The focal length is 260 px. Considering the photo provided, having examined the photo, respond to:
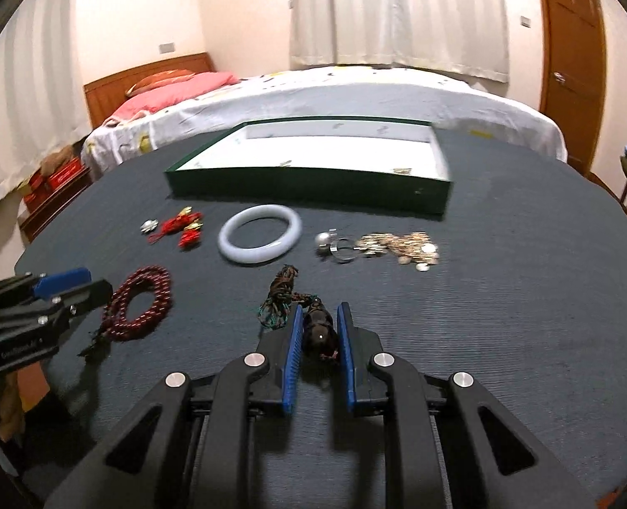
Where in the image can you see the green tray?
[304, 187]

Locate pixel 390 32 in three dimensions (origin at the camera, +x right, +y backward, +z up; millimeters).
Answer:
(535, -1252, 1563)

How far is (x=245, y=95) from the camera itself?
62.3cm

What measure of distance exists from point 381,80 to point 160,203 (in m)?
0.60

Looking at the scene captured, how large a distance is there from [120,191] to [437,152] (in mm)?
529

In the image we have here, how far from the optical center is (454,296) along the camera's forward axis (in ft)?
0.48

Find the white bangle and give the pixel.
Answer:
(260, 239)

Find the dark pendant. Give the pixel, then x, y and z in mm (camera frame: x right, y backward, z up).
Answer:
(318,333), at (2, -111, -35)

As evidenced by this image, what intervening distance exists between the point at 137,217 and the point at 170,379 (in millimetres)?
296

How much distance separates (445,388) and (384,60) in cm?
199.6

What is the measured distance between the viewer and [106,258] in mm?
219

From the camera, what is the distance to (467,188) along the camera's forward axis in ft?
0.80

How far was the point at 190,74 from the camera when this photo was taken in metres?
1.24

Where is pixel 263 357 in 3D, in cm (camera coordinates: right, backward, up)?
(-1.7, -7.9, -3.4)

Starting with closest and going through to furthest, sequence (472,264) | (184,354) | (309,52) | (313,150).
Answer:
(184,354)
(472,264)
(313,150)
(309,52)

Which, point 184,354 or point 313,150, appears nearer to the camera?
point 184,354

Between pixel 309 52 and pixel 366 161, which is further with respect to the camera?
pixel 309 52

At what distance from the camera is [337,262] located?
0.18m

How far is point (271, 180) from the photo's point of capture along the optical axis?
0.788 feet

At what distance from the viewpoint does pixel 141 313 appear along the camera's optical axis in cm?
16.0
